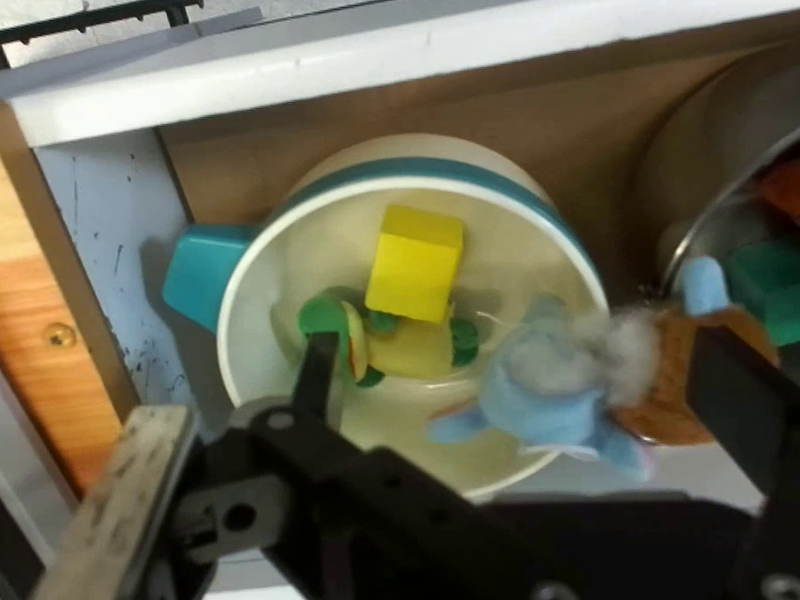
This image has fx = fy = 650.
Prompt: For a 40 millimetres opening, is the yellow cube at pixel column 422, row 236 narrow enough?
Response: yes

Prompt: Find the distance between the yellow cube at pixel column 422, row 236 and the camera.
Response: 0.216 metres.

